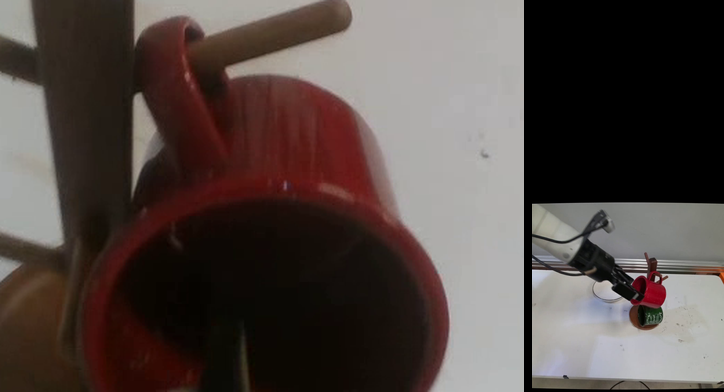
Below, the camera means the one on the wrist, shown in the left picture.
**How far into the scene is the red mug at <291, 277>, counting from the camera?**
0.306 meters

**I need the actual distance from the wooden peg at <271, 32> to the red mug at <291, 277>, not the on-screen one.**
0.118 meters

